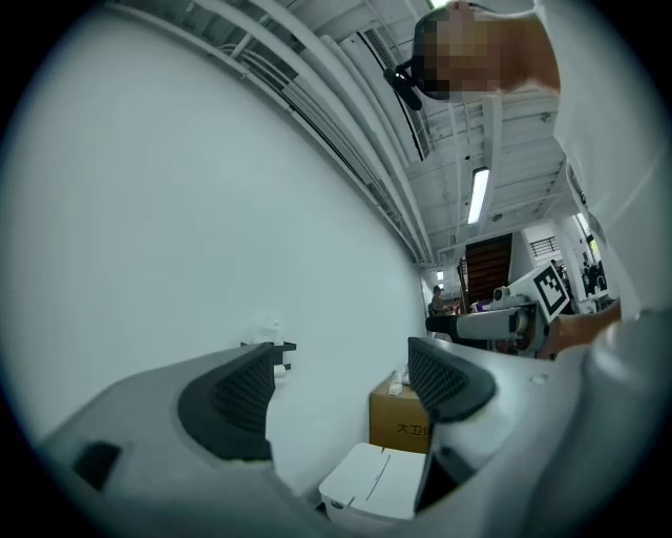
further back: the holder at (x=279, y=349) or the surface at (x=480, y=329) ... the holder at (x=279, y=349)
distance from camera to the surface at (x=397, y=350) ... 1670 millimetres
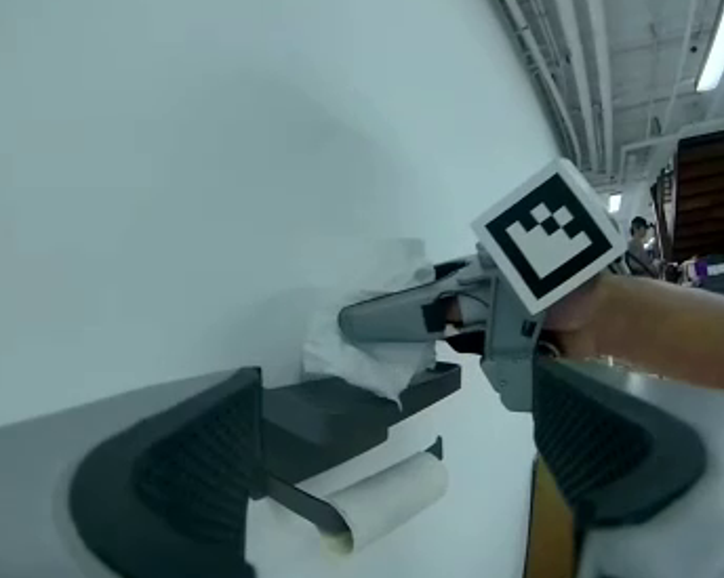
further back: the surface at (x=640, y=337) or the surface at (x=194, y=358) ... the surface at (x=194, y=358)
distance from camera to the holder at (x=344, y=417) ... 187 millimetres
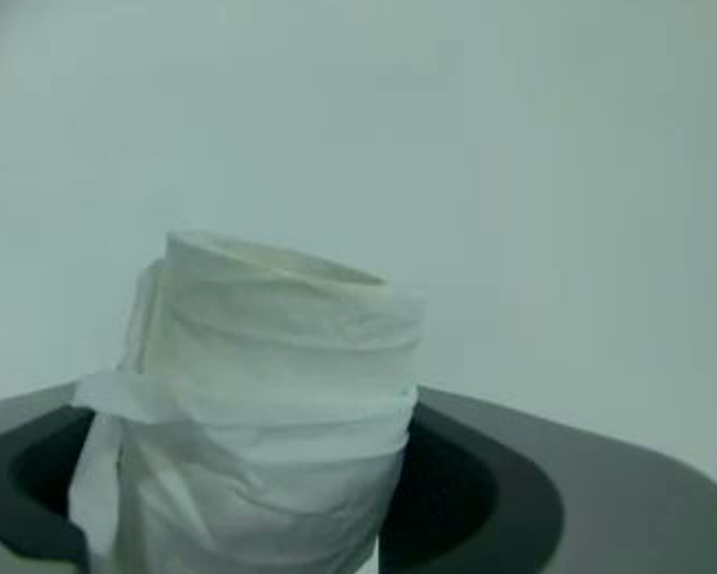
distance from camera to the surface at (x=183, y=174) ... 371 millimetres
